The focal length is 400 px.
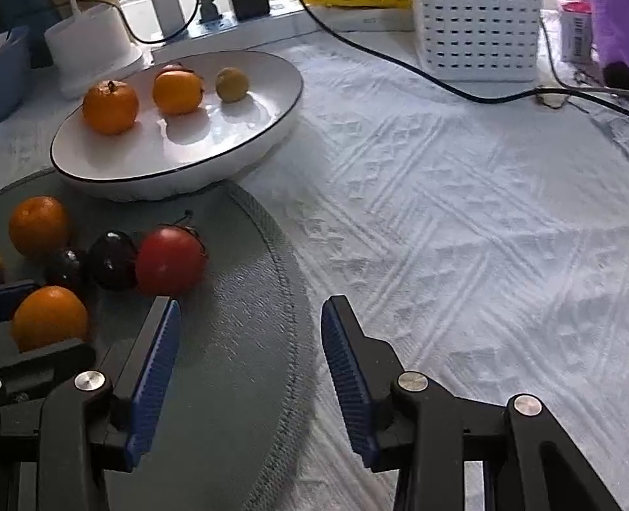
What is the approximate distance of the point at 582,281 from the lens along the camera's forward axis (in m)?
0.154

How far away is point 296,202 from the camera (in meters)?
0.209

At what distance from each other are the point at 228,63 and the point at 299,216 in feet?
0.549

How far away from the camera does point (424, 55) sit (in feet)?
0.892

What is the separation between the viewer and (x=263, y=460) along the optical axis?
0.126 metres

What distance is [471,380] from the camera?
138 mm

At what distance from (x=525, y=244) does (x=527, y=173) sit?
53mm

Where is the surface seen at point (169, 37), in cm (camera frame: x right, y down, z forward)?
(-13.8, -21.5, 33.1)

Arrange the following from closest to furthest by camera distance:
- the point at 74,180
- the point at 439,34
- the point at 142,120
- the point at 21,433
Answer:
1. the point at 21,433
2. the point at 74,180
3. the point at 439,34
4. the point at 142,120

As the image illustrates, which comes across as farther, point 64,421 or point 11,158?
point 11,158

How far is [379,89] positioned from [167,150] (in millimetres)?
158

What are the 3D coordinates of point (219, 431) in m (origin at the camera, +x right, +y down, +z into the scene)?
(-0.032, 0.066, 0.134)

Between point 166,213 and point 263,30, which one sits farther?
point 263,30

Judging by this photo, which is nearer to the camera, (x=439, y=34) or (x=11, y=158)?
(x=439, y=34)

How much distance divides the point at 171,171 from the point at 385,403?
14.9 centimetres

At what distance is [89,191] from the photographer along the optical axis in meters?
0.191

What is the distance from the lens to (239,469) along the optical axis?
0.125 meters

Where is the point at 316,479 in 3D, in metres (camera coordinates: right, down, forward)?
(0.003, 0.078, 0.123)

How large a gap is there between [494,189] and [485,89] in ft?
0.357

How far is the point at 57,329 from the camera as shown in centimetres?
13.9

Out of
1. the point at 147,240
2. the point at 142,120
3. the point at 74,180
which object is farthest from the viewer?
the point at 142,120

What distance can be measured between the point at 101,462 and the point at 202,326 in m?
0.102

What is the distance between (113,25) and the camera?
0.348 m
